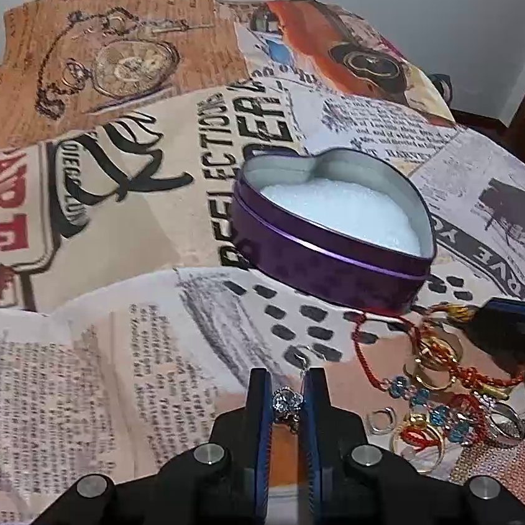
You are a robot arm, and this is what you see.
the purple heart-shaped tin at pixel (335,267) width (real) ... 94 mm.
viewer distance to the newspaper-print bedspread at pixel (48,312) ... 156 mm.
